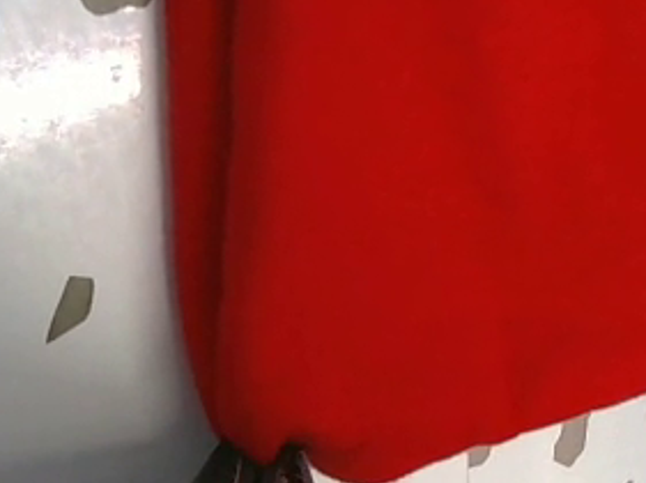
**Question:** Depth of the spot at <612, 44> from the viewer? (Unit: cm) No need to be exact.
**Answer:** 16 centimetres

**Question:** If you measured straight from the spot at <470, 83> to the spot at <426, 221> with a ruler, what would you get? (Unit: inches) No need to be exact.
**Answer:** 1 inch

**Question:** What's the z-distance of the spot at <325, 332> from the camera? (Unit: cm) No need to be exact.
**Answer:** 14 centimetres

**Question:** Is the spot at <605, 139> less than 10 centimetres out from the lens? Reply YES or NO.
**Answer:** NO

